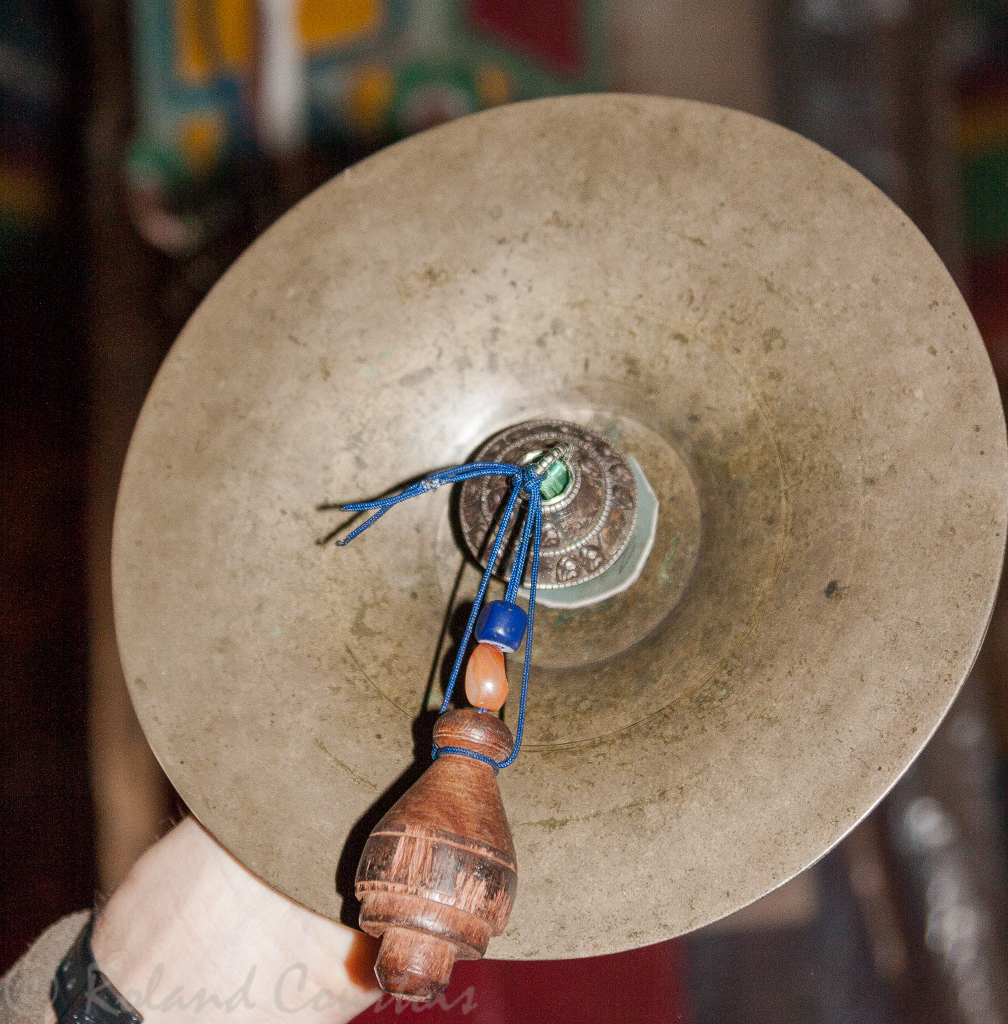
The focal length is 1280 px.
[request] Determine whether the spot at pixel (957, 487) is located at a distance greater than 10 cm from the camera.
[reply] yes
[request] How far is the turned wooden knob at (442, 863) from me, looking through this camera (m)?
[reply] 0.254 m
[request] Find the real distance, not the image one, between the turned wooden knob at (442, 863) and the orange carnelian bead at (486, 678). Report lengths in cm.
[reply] 4.3 cm
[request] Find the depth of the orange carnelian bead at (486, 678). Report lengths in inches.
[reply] 11.0 in
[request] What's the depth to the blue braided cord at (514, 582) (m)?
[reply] 0.295 m
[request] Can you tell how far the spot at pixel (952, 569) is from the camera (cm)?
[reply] 26.7 cm
